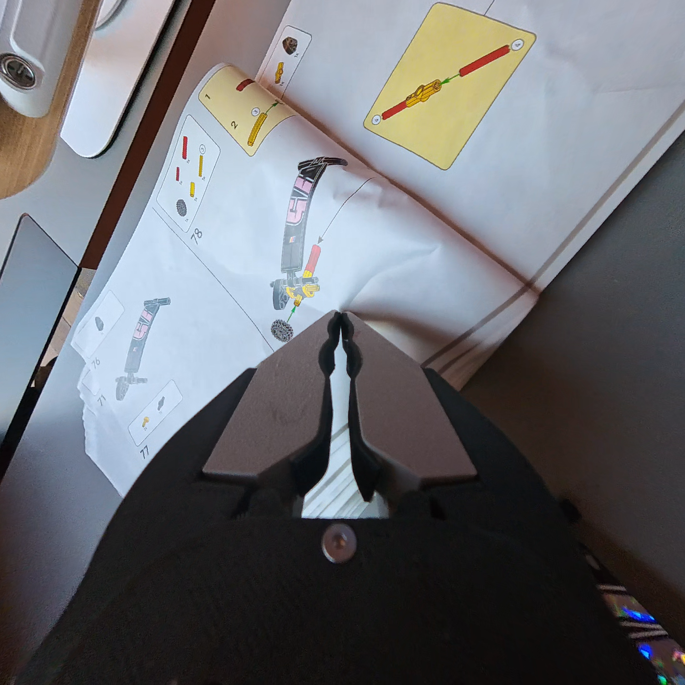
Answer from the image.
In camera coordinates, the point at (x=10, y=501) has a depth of 27.1 centimeters.
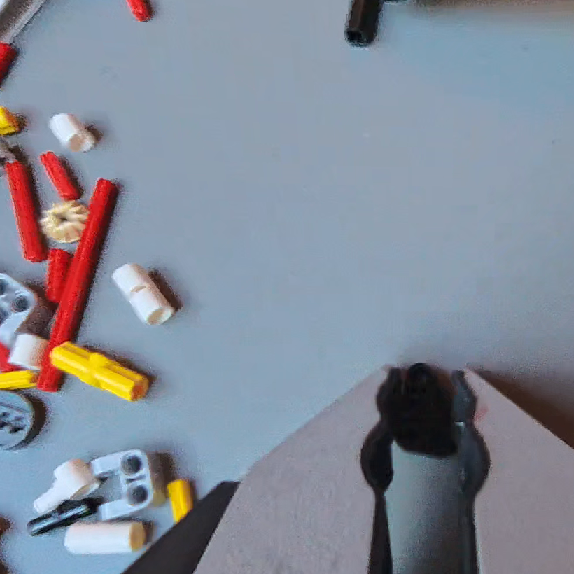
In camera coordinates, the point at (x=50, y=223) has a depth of 19.1 centimeters.
